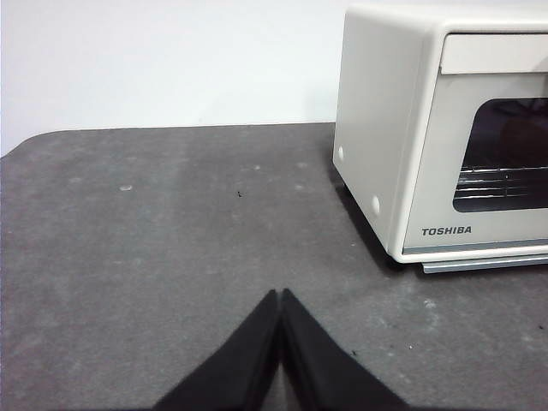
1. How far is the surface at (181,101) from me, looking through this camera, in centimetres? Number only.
72.0
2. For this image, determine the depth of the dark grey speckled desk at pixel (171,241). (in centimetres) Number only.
39.9
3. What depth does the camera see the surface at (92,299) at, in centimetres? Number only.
32.4
